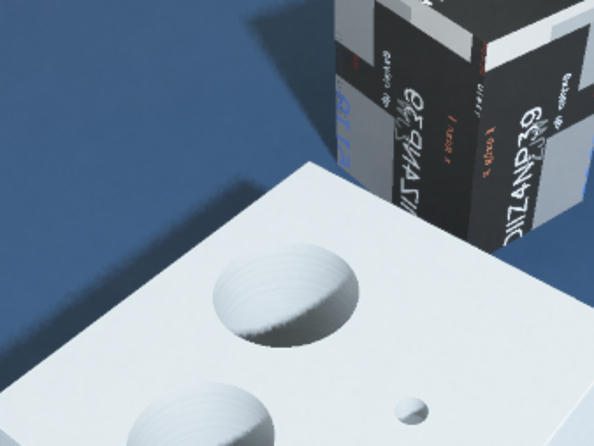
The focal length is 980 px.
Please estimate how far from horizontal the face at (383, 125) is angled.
90 deg
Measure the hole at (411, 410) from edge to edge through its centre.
9 mm
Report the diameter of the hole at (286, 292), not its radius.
42 mm
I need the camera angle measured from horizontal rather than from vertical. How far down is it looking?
42 deg
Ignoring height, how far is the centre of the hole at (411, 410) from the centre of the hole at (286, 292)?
55 mm
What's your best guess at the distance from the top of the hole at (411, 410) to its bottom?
7 mm
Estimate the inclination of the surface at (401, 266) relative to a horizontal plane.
0 deg
